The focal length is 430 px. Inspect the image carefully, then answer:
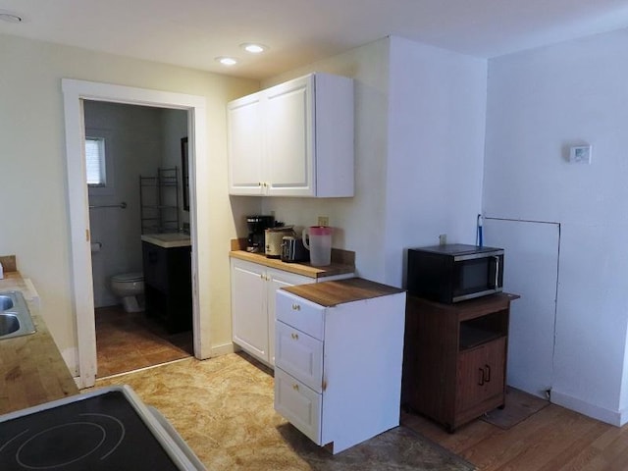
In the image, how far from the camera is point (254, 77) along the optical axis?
349 cm

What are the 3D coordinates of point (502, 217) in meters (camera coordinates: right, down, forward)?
(1.35, -0.13, 3.08)

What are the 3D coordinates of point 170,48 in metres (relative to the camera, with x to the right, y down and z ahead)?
(-0.92, -1.20, 2.76)

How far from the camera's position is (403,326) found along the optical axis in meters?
2.49

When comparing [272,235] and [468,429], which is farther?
[272,235]

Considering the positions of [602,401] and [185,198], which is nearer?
[602,401]

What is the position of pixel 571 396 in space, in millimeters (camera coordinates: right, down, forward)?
(1629, 1021, 2729)

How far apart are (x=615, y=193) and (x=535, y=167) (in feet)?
1.66

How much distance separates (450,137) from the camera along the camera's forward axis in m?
2.93

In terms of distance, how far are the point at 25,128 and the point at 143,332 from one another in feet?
7.08

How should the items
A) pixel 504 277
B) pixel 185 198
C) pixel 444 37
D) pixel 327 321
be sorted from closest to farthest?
pixel 327 321 < pixel 444 37 < pixel 504 277 < pixel 185 198

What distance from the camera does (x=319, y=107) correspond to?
2.62 m

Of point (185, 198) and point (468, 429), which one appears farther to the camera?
point (185, 198)

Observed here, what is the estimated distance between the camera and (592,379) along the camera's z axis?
2.64 m

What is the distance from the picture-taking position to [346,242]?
2930 mm

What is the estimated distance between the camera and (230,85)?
3445mm

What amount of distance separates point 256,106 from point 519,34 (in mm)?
1733

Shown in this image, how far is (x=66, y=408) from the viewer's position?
1022 millimetres

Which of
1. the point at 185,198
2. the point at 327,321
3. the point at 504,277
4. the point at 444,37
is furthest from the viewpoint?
the point at 185,198

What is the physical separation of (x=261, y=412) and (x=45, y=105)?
7.71 ft

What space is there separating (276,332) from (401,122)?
1468 millimetres

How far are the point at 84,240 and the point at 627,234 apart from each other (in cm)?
336

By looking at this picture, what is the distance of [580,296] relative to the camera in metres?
2.68
